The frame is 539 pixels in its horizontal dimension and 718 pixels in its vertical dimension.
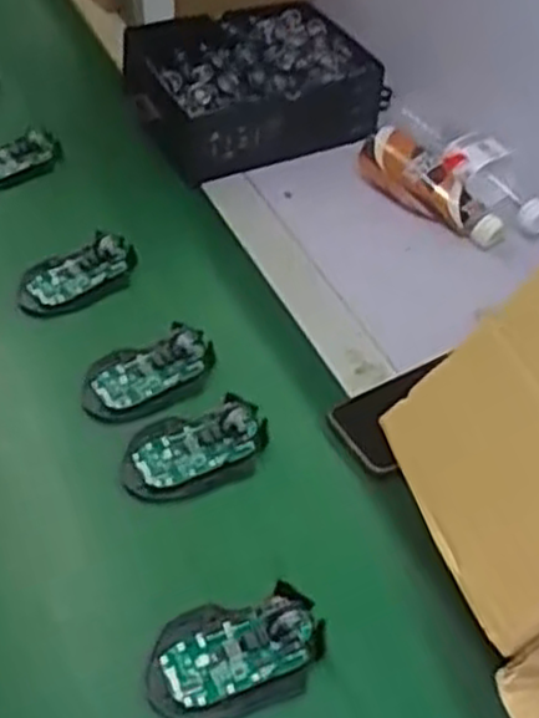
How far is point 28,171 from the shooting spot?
38.33 inches

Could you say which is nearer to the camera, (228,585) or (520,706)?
(520,706)

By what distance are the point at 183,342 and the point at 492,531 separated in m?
0.354

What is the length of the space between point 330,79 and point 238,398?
0.411 metres

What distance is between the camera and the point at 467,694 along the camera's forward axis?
0.647m

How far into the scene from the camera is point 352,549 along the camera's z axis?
2.238 ft

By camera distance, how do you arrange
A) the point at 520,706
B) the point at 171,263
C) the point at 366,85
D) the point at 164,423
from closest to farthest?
the point at 520,706 < the point at 164,423 < the point at 171,263 < the point at 366,85

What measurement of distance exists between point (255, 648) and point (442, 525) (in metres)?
0.166

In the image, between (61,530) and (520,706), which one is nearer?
(520,706)

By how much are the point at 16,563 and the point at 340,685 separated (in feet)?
0.793

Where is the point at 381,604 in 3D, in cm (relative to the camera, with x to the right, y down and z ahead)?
(7.8, 17.1, 67.3)

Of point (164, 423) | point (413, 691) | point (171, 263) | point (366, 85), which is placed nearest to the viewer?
point (413, 691)

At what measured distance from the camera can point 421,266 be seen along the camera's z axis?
0.890 meters

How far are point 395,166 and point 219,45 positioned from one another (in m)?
0.262

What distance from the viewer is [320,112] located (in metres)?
0.957

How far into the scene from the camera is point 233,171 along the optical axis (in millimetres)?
961

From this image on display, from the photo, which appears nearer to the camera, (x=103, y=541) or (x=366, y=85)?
(x=103, y=541)

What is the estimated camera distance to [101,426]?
743 millimetres

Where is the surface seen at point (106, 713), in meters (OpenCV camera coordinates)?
(-0.113, 0.245, 0.666)

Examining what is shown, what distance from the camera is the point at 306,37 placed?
100.1cm

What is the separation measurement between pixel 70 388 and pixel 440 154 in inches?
16.81

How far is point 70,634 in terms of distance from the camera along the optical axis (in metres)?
0.665

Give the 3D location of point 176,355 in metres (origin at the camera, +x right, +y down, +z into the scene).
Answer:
(-0.078, -0.004, 0.776)
